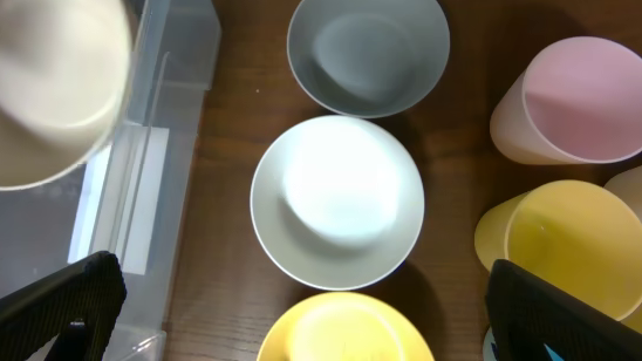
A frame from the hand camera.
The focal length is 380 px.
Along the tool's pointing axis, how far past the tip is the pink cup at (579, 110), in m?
0.190 m
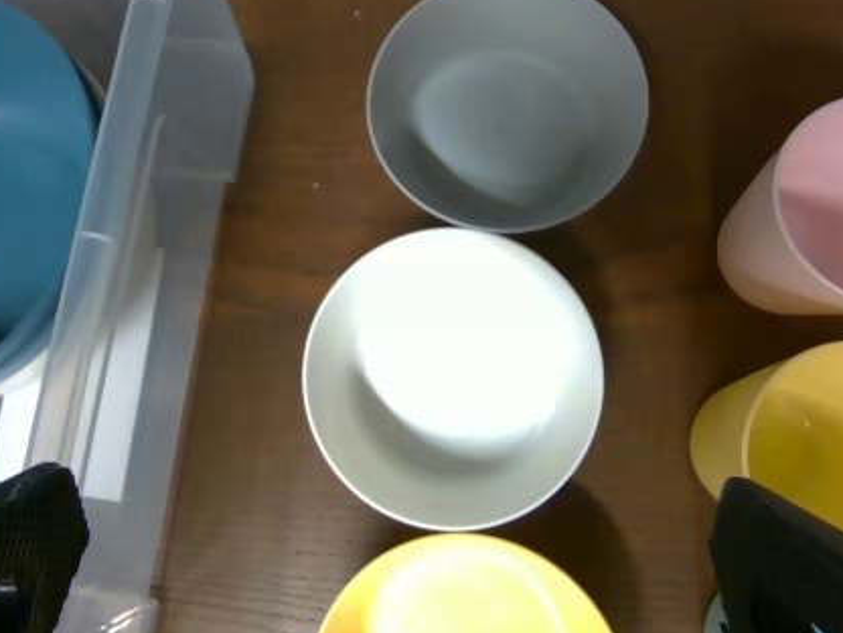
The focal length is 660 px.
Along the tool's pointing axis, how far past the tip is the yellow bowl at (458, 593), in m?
0.133 m
